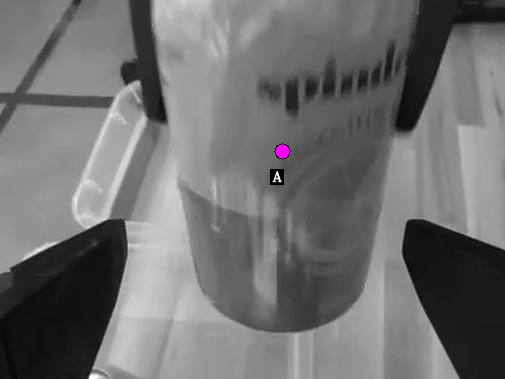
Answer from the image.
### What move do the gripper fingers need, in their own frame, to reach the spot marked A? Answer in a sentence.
In the end effector's own frame, reaching the spot marked A takes a move of 0.002 m to the right, 0.025 m up and 0.003 m back.

